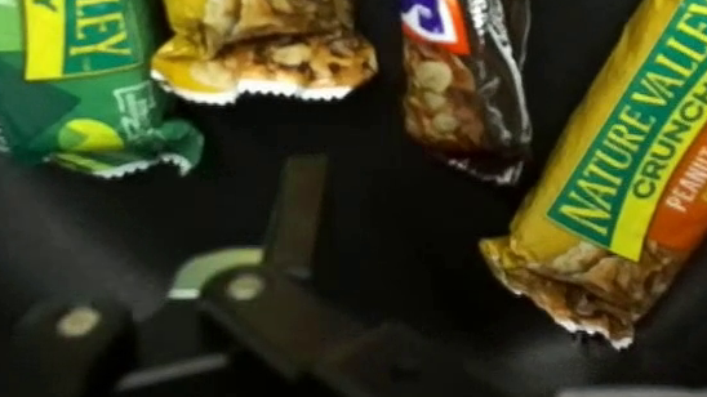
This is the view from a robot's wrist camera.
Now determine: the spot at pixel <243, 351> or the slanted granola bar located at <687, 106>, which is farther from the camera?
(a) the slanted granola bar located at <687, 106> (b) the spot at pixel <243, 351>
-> (a) the slanted granola bar located at <687, 106>
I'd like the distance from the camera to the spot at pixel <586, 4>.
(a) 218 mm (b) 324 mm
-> (a) 218 mm
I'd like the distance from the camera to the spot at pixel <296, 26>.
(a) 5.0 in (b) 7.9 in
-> (b) 7.9 in
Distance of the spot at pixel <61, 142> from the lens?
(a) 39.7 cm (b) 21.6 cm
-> (b) 21.6 cm
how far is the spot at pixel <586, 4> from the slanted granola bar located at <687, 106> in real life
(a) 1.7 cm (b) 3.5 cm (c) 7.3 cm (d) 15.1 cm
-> (b) 3.5 cm
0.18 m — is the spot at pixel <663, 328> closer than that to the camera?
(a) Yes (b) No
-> (b) No
